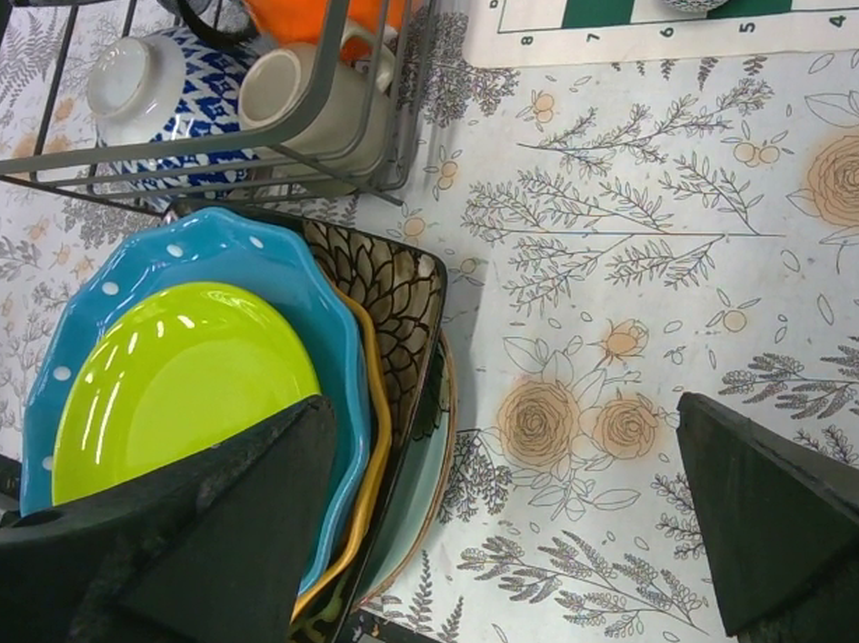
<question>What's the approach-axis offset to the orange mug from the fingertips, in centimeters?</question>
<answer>It's 21.5 cm.</answer>
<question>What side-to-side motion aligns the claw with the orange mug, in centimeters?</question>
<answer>Around 10.5 cm left.</answer>
